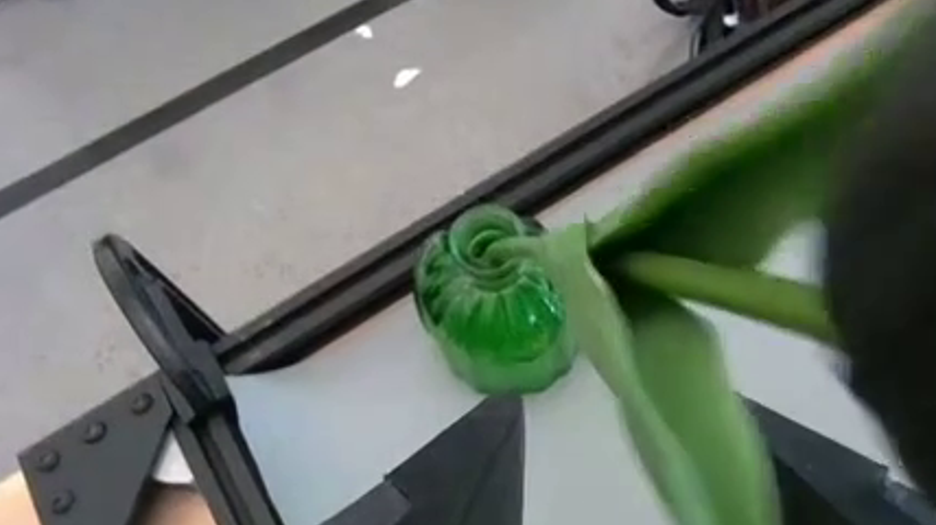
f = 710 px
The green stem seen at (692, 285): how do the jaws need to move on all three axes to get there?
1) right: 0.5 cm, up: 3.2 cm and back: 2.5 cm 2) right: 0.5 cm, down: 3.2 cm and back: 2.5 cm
1
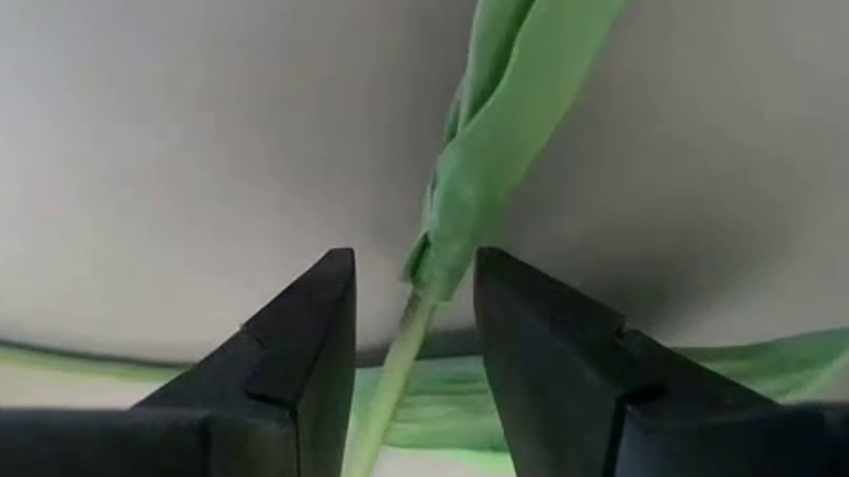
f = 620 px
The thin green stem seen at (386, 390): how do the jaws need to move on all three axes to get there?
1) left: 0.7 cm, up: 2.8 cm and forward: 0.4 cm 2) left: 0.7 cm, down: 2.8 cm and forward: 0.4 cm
2
